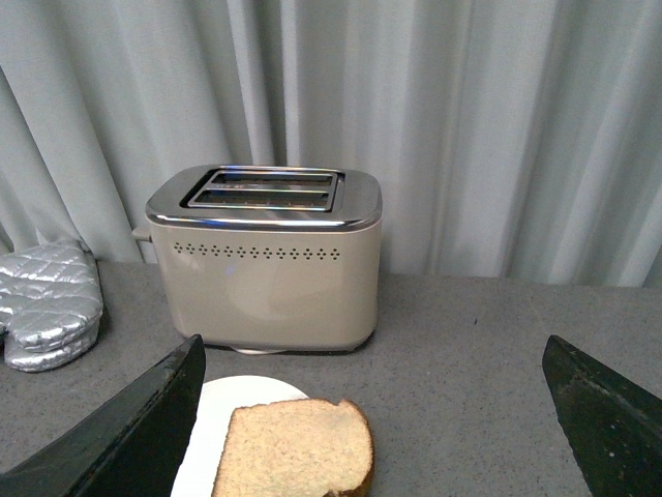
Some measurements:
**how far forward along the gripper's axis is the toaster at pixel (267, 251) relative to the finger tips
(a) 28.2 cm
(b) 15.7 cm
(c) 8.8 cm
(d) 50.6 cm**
(a)

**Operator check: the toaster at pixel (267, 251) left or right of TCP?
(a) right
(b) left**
(b)

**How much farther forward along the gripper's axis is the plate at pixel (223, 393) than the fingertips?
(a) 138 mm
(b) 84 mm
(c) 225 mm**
(c)

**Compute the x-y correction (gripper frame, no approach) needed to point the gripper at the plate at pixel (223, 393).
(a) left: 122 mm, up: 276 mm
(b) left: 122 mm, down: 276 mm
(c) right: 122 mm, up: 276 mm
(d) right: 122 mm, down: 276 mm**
(b)

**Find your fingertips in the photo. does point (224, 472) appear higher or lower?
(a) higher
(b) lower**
(b)

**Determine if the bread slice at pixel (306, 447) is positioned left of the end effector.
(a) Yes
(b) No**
(a)

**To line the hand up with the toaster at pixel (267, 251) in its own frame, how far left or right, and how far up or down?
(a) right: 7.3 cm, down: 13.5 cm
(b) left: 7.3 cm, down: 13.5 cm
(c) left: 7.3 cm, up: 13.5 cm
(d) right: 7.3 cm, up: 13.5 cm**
(b)

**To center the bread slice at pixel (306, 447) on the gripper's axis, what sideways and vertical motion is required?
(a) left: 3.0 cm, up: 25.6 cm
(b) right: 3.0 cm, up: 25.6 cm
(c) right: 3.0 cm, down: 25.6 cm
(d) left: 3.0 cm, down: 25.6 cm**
(d)

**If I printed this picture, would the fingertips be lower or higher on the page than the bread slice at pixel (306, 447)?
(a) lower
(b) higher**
(b)

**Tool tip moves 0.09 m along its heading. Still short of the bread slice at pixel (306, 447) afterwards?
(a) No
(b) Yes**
(b)

